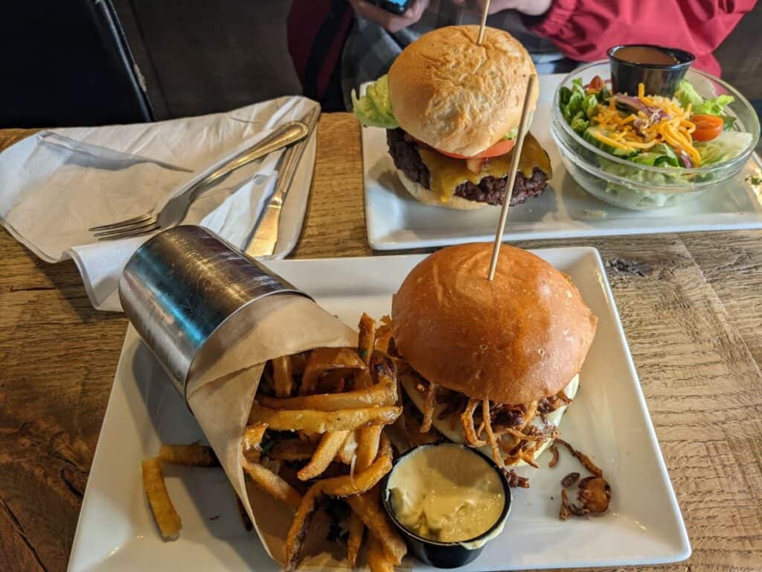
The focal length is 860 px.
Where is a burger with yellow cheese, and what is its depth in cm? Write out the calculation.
Pixel: (457, 118)
Edges: (420, 36), (498, 204)
Span in pixels = sqrt((498 - 420)^2 + (204 - 36)^2) = 185 px
True span ≈ 12.5 cm
Depth = focal length * true span / span in pixels = 860 * 12.5 / 185 = 58.1 cm
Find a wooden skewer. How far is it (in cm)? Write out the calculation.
Pixel: (511, 176)
Edges: (490, 278), (533, 74)
Span in pixels = sqrt((533 - 490)^2 + (278 - 74)^2) = 208 px
True span ≈ 9.8 cm
Depth = focal length * true span / span in pixels = 860 * 9.8 / 208 = 40.5 cm
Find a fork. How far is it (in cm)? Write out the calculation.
Pixel: (214, 176)
Edges: (98, 239), (304, 124)
Span in pixels = sqrt((304 - 98)^2 + (239 - 124)^2) = 236 px
True span ≈ 17.1 cm
Depth = focal length * true span / span in pixels = 860 * 17.1 / 236 = 62.3 cm
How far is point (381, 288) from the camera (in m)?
0.54
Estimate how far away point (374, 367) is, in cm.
44.7
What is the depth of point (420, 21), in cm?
82.6
